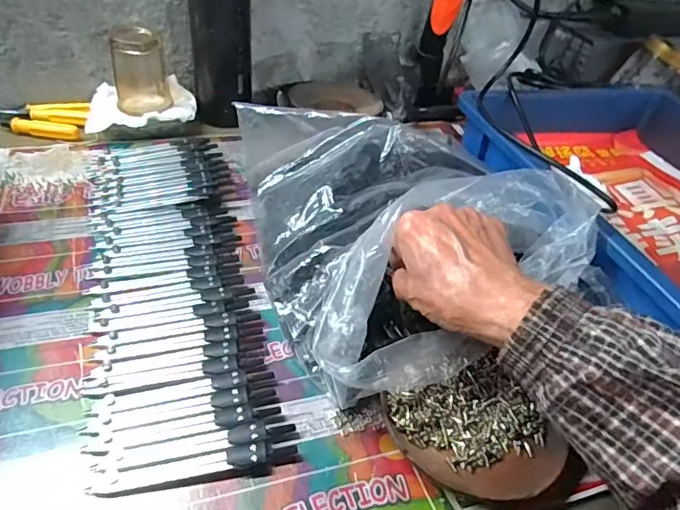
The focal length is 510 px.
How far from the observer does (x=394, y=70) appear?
65.5 centimetres

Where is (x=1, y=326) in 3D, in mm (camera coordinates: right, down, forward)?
(-238, 50, 350)

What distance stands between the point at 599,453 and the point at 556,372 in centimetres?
4.2

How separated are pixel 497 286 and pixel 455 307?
0.026m

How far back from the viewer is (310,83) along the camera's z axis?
0.667 meters

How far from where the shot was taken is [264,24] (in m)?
0.604

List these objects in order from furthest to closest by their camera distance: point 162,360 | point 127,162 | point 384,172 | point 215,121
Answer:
point 215,121
point 127,162
point 384,172
point 162,360

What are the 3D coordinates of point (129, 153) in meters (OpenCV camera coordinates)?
(-0.216, -0.104, 0.512)

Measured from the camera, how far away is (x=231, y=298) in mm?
384

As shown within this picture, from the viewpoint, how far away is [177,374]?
0.332m

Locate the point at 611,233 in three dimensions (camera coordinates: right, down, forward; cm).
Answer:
(20.5, -1.6, 38.7)

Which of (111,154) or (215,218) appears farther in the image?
(111,154)

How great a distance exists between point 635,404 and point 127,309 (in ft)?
1.060

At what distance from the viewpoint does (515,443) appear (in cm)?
31.9

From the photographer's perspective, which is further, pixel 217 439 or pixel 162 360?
pixel 162 360

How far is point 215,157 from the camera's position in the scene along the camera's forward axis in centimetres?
52.7

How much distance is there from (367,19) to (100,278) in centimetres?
46.2

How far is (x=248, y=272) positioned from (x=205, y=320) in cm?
6.5

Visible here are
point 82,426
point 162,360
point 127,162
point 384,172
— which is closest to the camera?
point 82,426

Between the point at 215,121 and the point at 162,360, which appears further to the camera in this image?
the point at 215,121

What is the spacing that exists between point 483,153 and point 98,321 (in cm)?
39.8

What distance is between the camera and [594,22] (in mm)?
719

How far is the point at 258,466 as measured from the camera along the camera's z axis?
0.954ft
